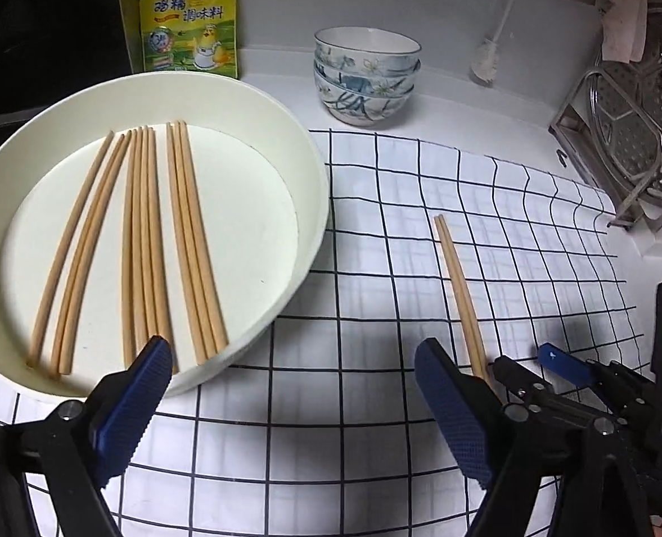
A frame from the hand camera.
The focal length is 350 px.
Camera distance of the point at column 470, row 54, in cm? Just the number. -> 40.2
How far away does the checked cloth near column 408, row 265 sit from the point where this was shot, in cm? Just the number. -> 28.7
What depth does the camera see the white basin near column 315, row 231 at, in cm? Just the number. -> 19.0
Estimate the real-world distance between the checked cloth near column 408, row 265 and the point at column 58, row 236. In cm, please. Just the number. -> 29.2
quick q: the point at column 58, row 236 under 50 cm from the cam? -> Yes.
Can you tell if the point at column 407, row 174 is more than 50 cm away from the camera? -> No.
